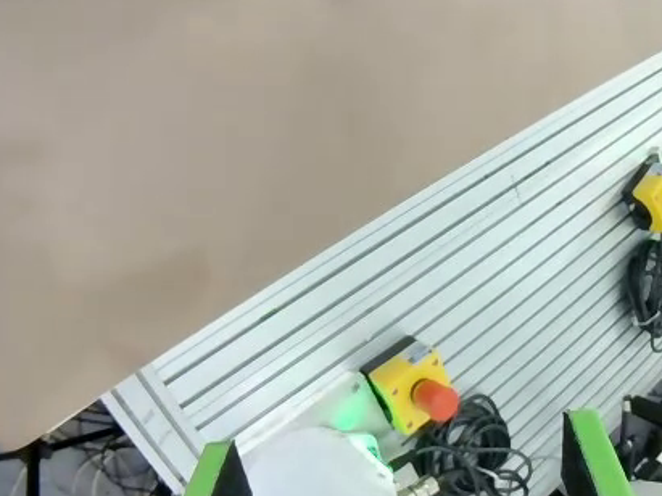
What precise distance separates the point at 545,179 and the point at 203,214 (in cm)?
49.6

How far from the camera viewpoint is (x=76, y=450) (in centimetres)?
126.1

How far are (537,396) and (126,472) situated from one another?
3.367 ft

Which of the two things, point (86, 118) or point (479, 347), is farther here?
point (479, 347)

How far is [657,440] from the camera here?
88.0cm

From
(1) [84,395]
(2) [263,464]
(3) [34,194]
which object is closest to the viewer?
(3) [34,194]

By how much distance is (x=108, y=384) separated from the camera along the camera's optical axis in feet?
1.269

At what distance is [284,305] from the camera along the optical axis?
0.595m

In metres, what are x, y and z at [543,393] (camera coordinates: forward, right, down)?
(0.799, 0.310, 0.214)

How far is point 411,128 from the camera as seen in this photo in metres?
0.463

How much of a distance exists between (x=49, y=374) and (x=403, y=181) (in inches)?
12.08

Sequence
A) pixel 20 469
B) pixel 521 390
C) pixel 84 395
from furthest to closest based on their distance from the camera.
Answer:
pixel 20 469
pixel 521 390
pixel 84 395

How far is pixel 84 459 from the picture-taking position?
1.271 meters

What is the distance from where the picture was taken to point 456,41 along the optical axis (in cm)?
46.8

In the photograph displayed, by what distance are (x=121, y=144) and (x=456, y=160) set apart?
0.274 m

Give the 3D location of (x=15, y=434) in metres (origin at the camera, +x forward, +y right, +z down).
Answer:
(0.359, -0.227, 0.127)

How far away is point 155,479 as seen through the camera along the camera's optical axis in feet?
4.445

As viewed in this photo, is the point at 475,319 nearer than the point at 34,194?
No

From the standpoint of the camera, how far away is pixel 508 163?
0.696 meters

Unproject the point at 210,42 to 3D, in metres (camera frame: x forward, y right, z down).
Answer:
(0.381, -0.085, -0.141)

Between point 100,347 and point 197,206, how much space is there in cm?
11.8

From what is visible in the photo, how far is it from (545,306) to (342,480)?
15.82 inches
